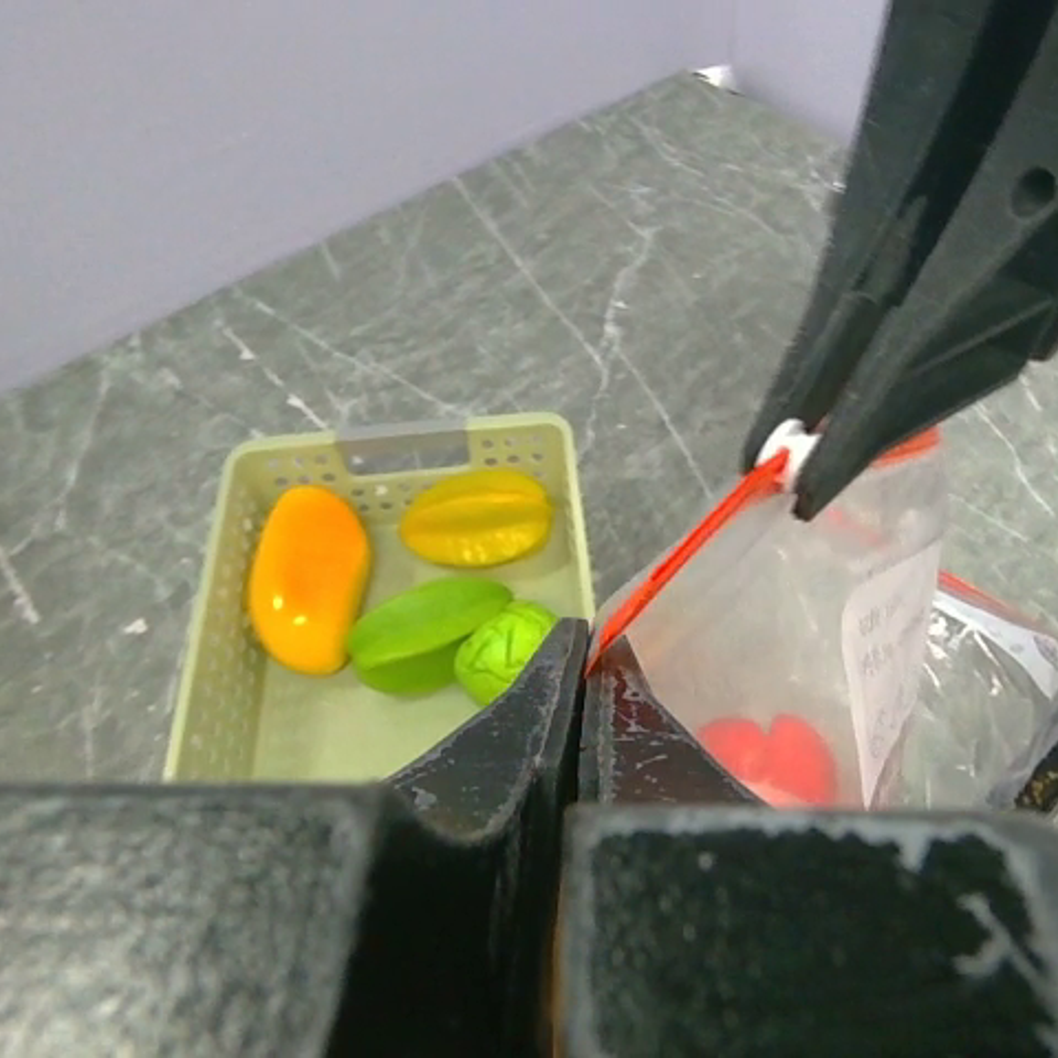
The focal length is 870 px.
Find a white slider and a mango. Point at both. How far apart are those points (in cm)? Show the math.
White slider: pixel (783, 452), depth ≈ 19.4 cm
Mango: pixel (307, 580), depth ≈ 50.1 cm
Offset in the image plane ≈ 22.6 cm
Depth offset = 50.1 - 19.4 = 30.7 cm
Straight-line distance = √(offset in the image plane² + depth offset²) = √(22.6² + 30.7²) = 38.1 cm
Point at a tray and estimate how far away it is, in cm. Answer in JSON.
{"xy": [400, 452], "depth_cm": 54.0}
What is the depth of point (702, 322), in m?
0.715
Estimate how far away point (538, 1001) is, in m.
0.070
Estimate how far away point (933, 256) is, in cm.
17.7
